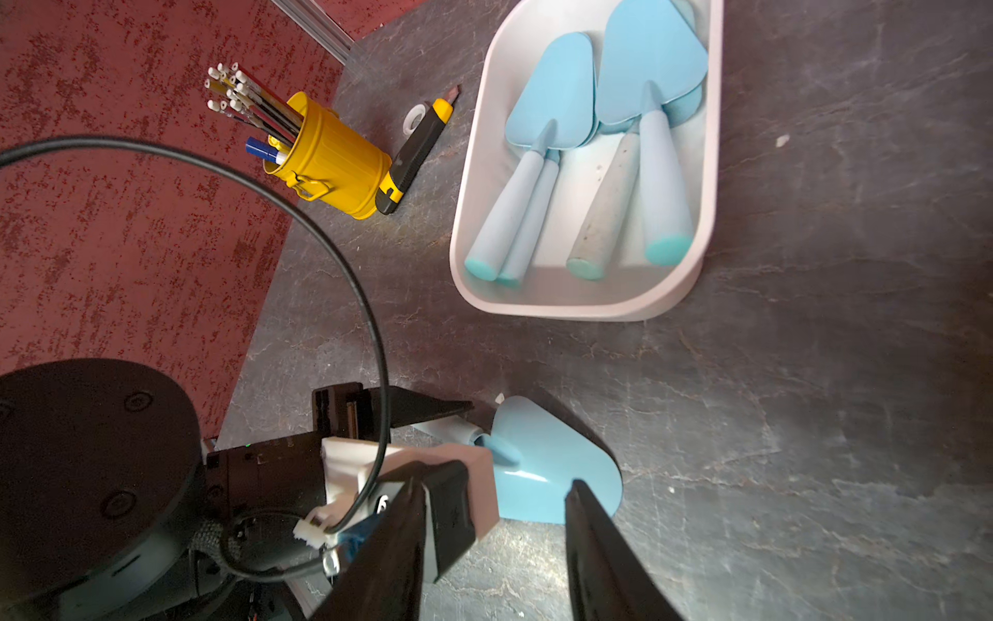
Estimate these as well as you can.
[request] Depth estimate for the yellow bucket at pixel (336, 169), please. Answer in cm. Return JSON.
[reply] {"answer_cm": 39.5}
[request] Estimate the left/right move needed to align the gripper with the yellow bucket. Answer in cm. Return JSON. Count left as positive.
[reply] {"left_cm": 17.8}
